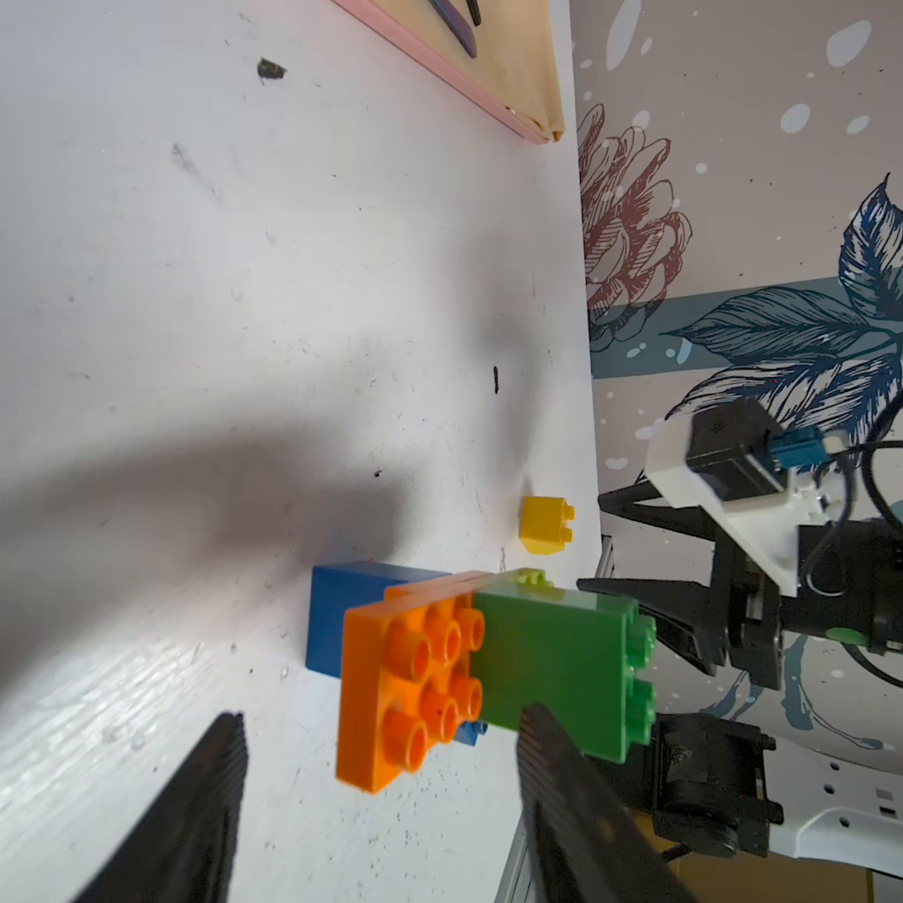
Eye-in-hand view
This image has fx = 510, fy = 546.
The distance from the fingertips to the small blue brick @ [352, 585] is 0.073 meters.
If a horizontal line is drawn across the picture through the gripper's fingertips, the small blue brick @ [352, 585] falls above it.
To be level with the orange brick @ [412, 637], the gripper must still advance 0.013 meters.
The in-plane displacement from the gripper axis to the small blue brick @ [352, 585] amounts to 0.008 meters to the left and 0.027 meters down.
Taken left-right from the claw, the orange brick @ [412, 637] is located 0.007 meters to the right.
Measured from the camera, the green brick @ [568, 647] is 0.123 meters away.
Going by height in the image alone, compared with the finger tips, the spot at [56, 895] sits lower.
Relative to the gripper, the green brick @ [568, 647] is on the right.
